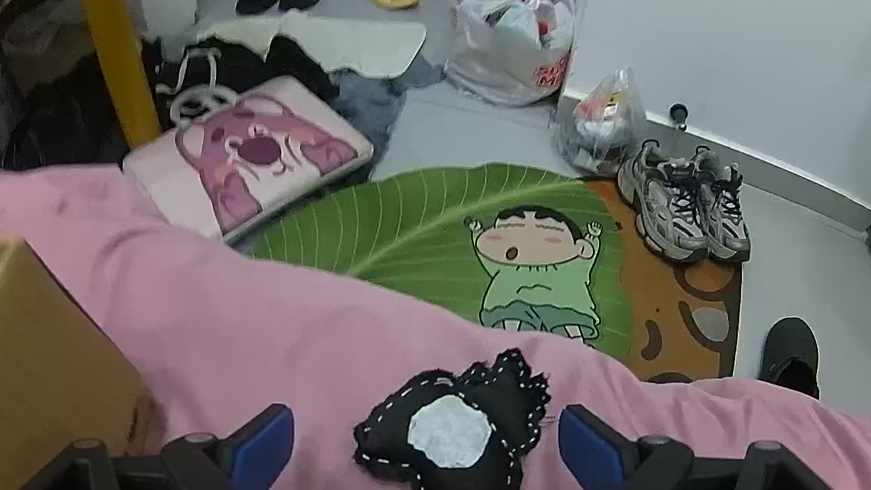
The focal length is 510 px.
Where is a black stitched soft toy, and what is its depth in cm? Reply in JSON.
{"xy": [450, 441], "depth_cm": 16.7}
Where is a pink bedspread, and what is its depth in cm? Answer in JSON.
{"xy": [241, 327], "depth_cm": 20.8}
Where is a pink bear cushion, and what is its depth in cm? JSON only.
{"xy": [248, 154], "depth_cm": 82.2}
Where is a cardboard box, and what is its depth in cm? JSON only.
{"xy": [14, 354], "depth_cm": 10.4}
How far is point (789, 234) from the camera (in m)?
0.955
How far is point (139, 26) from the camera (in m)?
1.141
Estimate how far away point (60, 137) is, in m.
0.826
